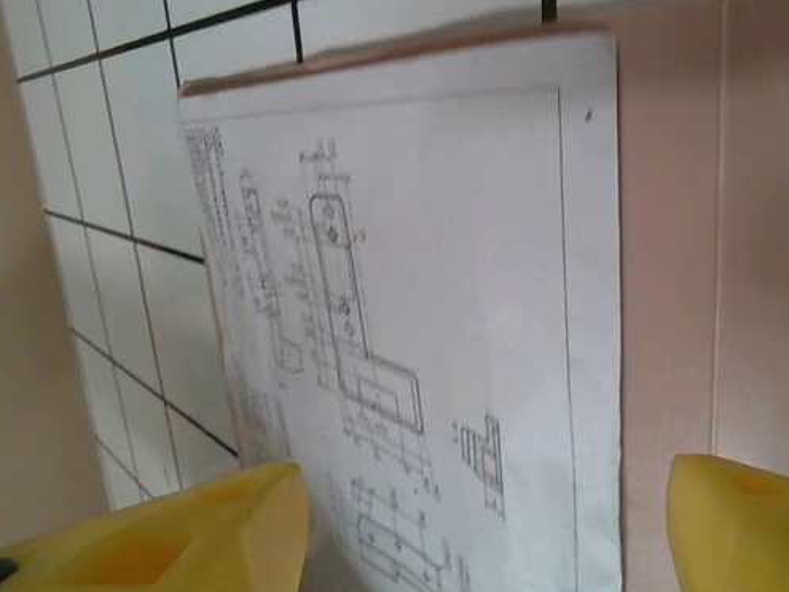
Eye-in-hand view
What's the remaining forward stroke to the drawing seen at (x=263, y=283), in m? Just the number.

0.152

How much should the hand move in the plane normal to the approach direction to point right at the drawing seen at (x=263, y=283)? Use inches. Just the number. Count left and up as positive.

[3.3, -1.9]

